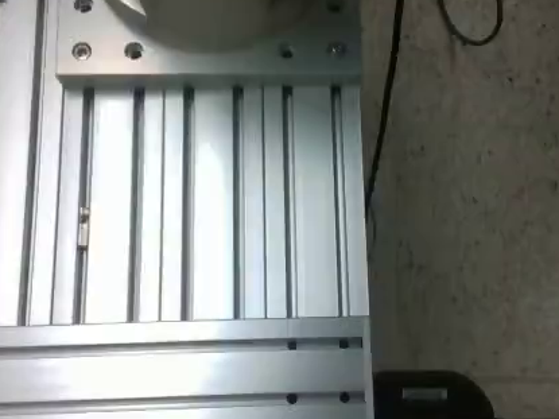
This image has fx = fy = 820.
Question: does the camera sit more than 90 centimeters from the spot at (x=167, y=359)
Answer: No

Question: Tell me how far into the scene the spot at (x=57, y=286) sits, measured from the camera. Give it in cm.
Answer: 47.5 centimeters

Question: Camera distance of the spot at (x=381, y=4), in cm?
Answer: 132.3 centimeters

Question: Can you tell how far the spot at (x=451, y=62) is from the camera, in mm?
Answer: 1308 millimeters

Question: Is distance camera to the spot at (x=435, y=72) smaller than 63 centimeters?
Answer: No

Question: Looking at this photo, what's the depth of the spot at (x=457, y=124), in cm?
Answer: 128.1 centimeters

